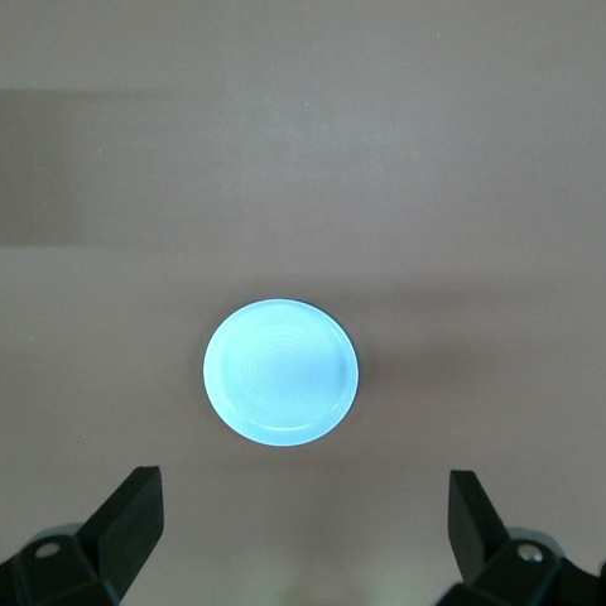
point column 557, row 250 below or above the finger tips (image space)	Above.
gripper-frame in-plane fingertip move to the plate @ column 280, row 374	Left by 6.1 cm and down by 7.6 cm.
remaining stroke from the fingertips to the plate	43.2 cm.
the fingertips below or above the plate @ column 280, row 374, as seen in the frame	Below.
